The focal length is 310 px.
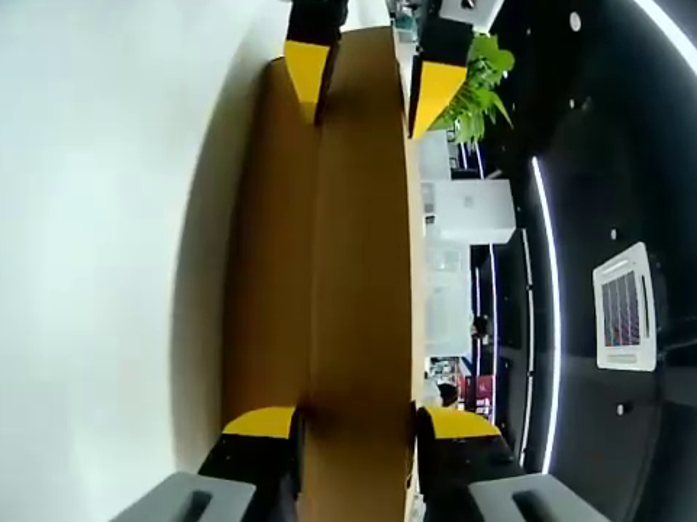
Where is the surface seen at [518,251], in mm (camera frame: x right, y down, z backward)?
(2822, -178, -4547)

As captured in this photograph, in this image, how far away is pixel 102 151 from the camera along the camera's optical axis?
0.263ft

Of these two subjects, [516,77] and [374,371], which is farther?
[516,77]

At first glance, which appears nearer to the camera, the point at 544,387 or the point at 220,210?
the point at 220,210

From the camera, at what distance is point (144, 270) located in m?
0.10

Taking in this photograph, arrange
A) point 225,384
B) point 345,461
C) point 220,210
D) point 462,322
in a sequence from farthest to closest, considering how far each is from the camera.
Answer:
point 462,322, point 220,210, point 225,384, point 345,461

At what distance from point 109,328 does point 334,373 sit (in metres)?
0.09

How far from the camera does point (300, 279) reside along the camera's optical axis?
0.13m

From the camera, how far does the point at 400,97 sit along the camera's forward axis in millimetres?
139

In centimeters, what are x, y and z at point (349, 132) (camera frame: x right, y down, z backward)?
(0.1, -6.2, -13.8)

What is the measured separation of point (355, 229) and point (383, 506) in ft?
0.37

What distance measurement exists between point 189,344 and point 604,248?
3.56 metres

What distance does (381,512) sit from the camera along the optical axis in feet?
0.29

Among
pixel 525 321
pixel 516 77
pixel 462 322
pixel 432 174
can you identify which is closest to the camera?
pixel 462 322

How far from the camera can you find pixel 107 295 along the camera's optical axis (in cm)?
8.5

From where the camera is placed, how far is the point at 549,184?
11.085ft

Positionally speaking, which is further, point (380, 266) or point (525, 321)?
point (525, 321)

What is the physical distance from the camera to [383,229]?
0.390ft

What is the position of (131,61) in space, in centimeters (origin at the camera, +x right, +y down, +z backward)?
(-9.1, -8.6, -8.4)

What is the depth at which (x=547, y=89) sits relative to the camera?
292.2cm

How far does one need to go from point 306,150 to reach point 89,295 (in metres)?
0.12

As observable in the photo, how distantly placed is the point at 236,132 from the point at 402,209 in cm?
11.3

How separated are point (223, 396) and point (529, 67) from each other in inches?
193.27
